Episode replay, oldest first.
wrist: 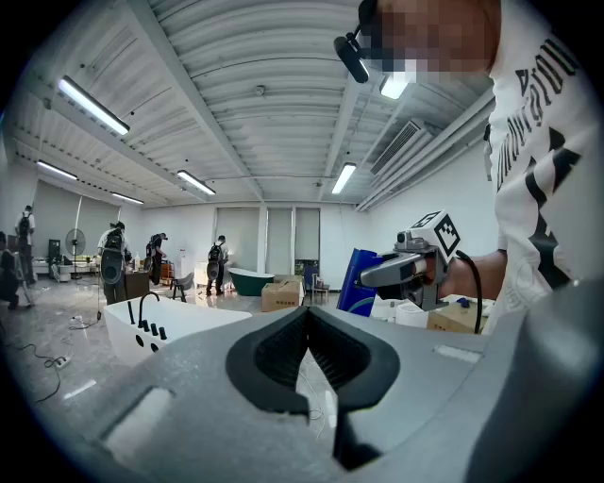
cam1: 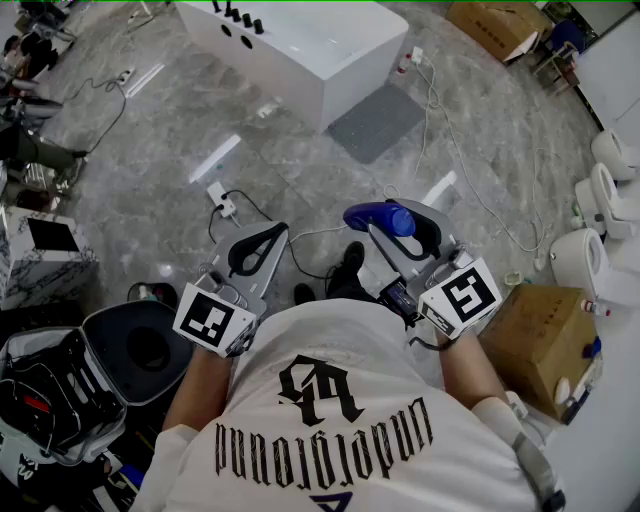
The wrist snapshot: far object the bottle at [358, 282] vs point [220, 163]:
Point [220, 163].
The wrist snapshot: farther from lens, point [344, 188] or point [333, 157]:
Point [344, 188].
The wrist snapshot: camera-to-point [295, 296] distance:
2.71 m.
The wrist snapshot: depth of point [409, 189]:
2.60 m.
